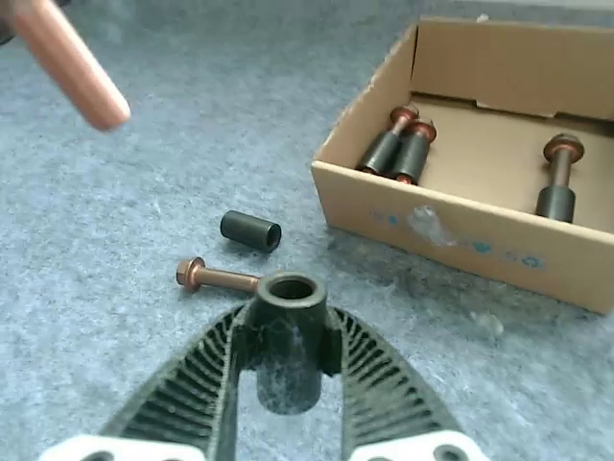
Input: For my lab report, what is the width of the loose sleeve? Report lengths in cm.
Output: about 1.7 centimeters
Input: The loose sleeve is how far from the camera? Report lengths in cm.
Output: about 25.4 centimeters
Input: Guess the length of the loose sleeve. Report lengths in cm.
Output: about 3.8 centimeters
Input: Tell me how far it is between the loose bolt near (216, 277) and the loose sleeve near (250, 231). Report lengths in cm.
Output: about 3.3 centimeters
